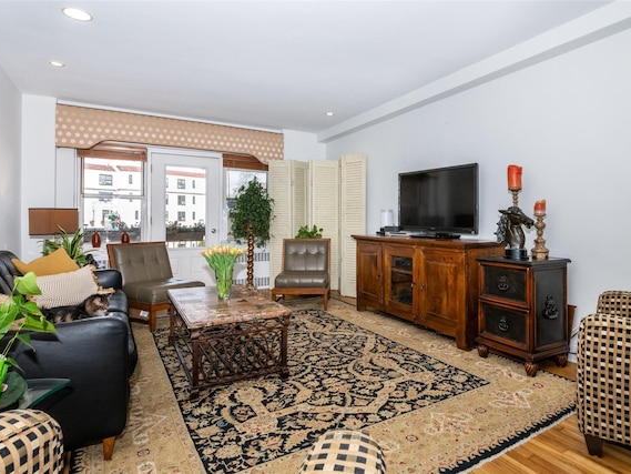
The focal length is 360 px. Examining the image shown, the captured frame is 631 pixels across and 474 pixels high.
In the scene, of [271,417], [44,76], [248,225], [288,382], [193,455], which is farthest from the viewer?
[248,225]

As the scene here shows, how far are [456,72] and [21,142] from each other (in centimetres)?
507

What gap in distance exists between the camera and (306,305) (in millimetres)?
4807

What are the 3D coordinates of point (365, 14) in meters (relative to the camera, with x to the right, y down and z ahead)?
(0.37, -1.64, 2.67)

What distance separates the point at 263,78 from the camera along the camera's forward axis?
12.8ft

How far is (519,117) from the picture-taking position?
3.37 metres

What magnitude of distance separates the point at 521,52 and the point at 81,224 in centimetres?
548

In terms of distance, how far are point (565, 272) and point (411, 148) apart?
2.41 metres

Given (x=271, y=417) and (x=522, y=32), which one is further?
(x=522, y=32)

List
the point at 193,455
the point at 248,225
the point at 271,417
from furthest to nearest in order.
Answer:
1. the point at 248,225
2. the point at 271,417
3. the point at 193,455

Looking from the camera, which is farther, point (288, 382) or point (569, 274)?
point (569, 274)

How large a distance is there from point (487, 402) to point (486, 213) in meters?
2.04

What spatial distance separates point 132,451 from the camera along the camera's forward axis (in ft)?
5.87

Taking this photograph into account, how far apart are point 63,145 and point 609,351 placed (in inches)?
225

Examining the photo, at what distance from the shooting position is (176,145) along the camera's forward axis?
535 cm

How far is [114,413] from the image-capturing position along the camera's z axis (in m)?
1.68

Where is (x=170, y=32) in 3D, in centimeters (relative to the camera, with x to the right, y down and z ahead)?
(-117, -165, 294)

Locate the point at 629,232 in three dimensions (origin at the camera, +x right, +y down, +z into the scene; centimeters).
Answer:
(230, -3, 263)

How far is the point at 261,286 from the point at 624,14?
531 cm

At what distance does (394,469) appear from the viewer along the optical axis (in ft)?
5.38

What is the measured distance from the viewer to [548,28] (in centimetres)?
285

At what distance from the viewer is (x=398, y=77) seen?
12.6 ft
